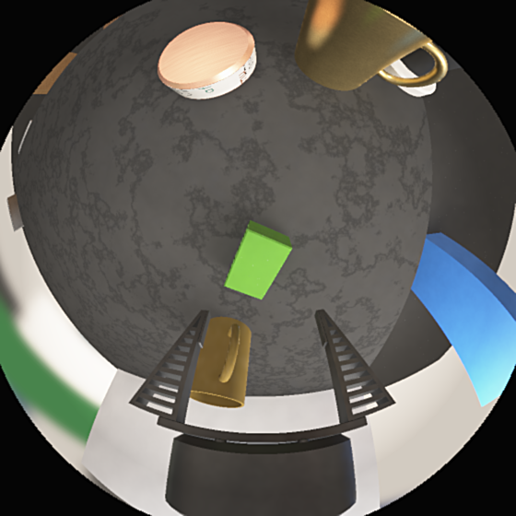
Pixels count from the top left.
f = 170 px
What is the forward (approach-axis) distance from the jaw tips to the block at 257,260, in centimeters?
4.3 cm
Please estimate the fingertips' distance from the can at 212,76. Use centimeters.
19.1 cm
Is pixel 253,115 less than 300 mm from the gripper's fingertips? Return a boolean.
true
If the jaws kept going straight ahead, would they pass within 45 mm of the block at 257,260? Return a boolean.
true
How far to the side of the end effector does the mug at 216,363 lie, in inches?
left by 2.0 in
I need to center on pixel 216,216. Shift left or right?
left
